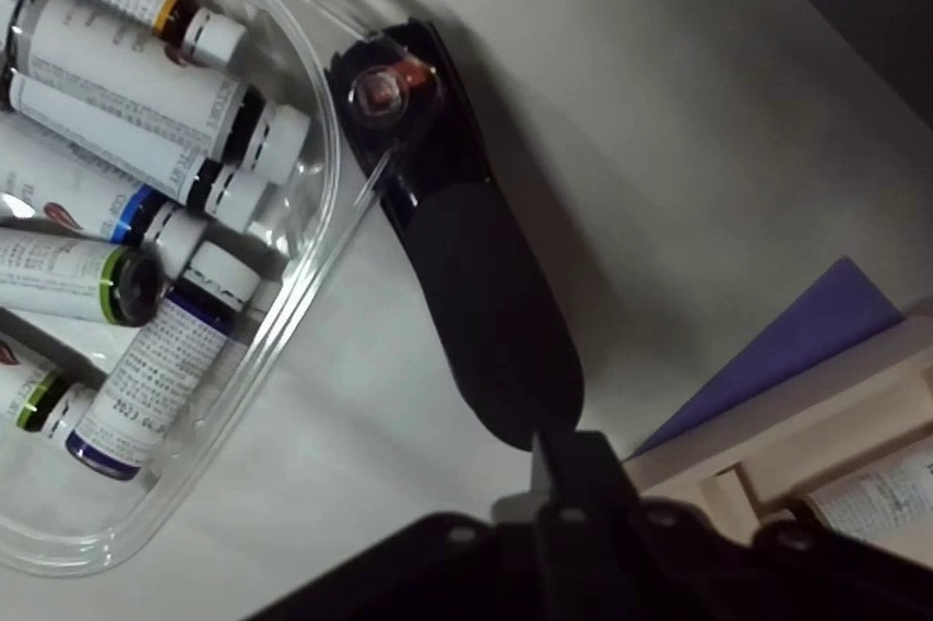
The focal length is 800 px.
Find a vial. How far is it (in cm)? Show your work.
Pixel: (151, 384)
Edge pixels: (95, 470), (235, 259)
Span in the image = √((235 - 95)² + (470 - 259)²) = 253 px
Real span ≈ 7.9 cm
Depth = focal length × real span / span in the image = 800 × 7.9 / 253 = 25.0 cm
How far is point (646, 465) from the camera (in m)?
0.293
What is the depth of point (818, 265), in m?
0.280
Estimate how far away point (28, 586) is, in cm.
30.6
